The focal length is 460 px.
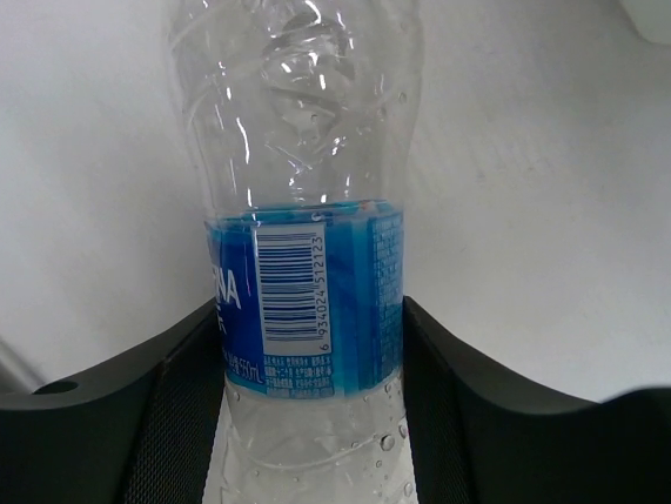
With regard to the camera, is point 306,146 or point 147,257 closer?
point 306,146

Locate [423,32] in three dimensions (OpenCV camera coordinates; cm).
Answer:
(3.0, -7.4, 15.5)

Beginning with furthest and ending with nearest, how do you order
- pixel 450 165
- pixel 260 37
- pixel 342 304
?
pixel 450 165 > pixel 260 37 > pixel 342 304

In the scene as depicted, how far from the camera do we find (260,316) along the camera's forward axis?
11.4 cm

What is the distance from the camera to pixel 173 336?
10.6cm

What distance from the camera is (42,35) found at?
0.512ft

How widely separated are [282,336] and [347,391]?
2.3 cm

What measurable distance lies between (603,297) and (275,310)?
0.14 m

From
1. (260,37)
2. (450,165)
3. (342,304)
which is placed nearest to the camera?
(342,304)

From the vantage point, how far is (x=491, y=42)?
0.16 m

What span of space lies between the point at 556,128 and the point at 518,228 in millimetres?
39

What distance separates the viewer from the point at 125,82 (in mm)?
161

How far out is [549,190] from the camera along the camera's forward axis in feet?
0.57

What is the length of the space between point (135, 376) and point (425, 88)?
13.1 cm

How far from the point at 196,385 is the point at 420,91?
0.12 m

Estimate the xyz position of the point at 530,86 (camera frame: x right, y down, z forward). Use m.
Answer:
(0.070, -0.059, 0.164)

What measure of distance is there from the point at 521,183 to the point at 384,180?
0.173 feet

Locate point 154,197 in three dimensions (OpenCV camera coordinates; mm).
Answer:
(-68, -20, 173)

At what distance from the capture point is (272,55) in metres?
0.15

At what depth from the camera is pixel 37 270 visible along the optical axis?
0.18m

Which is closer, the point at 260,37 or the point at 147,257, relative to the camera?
the point at 260,37

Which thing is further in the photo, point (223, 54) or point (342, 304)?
point (223, 54)

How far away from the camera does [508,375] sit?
0.09 m
